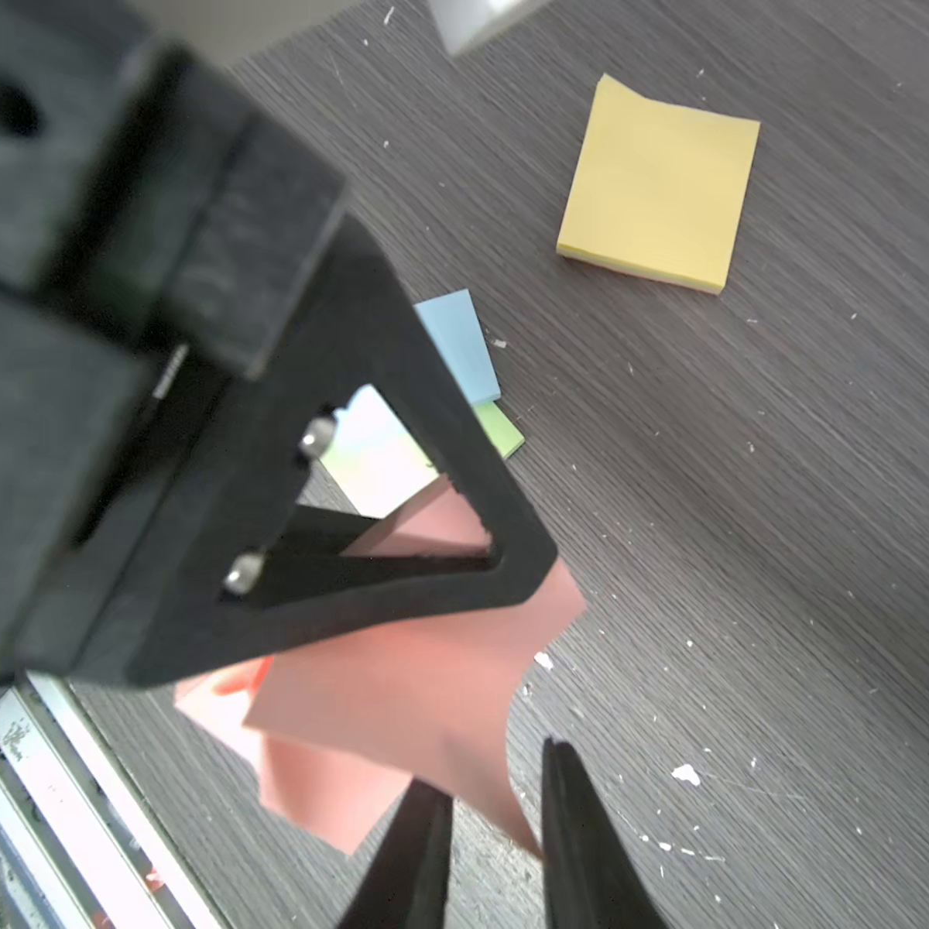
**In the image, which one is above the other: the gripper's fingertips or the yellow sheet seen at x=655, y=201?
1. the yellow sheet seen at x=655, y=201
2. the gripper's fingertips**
1.

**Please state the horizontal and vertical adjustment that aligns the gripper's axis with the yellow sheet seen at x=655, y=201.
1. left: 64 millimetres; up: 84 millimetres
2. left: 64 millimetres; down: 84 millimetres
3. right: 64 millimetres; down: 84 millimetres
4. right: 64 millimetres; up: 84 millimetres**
4.

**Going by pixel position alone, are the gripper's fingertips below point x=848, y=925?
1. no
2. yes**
1.

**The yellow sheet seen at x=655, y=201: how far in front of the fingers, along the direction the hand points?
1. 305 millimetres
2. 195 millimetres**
2.

